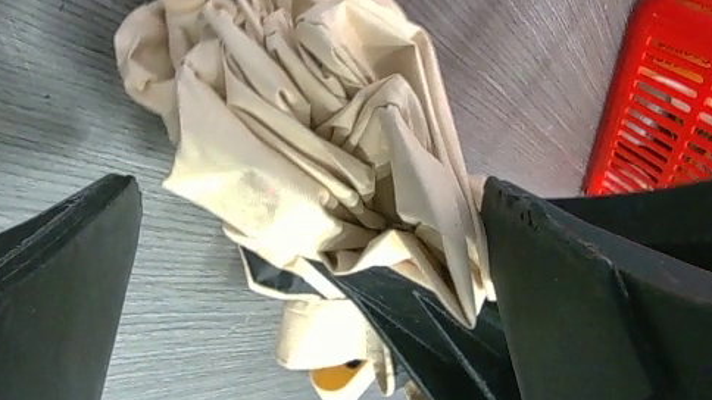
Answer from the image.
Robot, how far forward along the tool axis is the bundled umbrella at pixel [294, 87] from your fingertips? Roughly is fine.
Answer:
1 centimetre
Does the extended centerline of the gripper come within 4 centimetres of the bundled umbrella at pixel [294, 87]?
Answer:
yes
